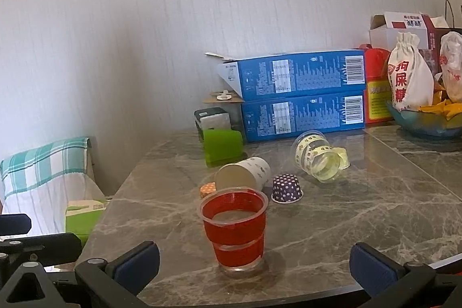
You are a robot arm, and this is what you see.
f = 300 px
Is the red cup at pixel 237,241's width bigger than 0.2 metres? (Y/N) N
